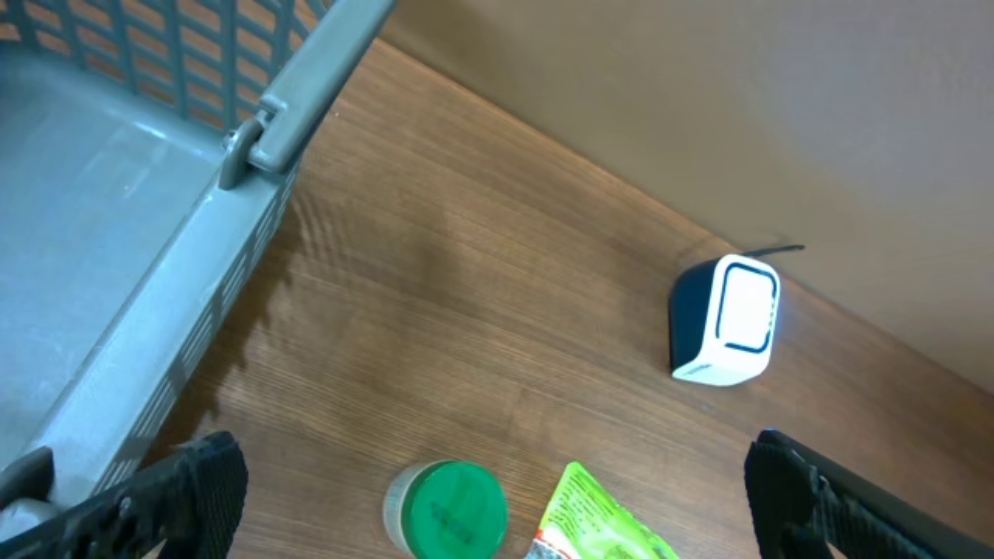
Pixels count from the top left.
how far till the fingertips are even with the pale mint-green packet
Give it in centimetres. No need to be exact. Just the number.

21

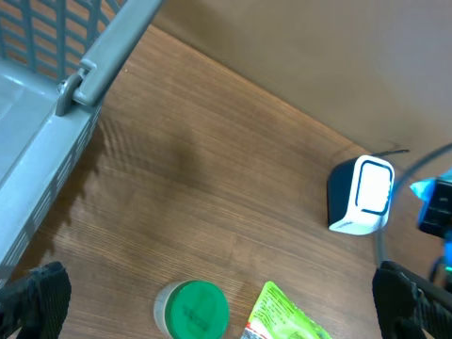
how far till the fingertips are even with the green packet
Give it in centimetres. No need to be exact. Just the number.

21

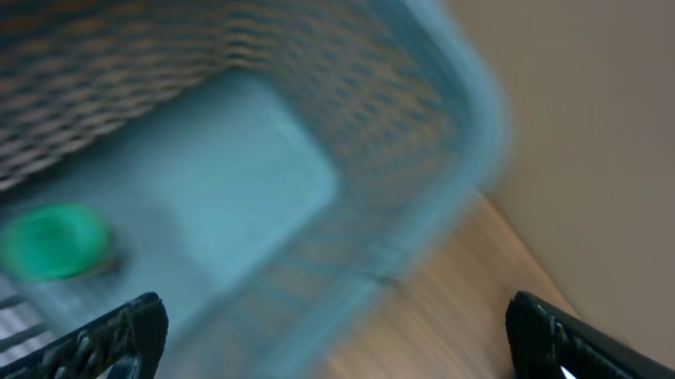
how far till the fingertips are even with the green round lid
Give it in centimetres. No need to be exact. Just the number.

17

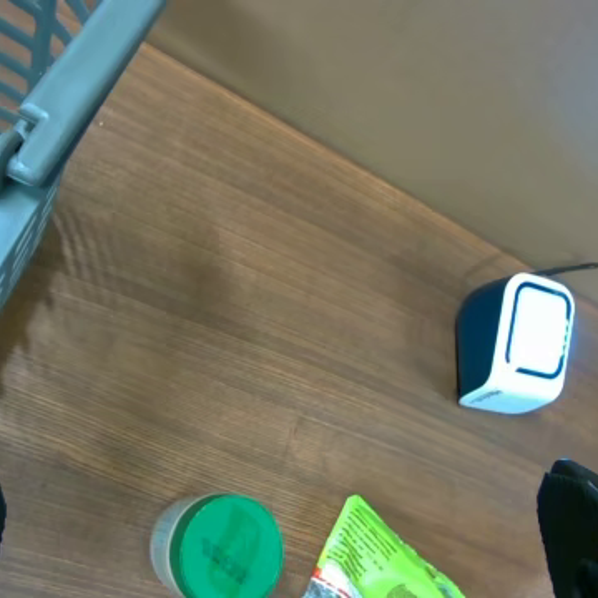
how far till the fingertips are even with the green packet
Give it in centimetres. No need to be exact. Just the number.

21

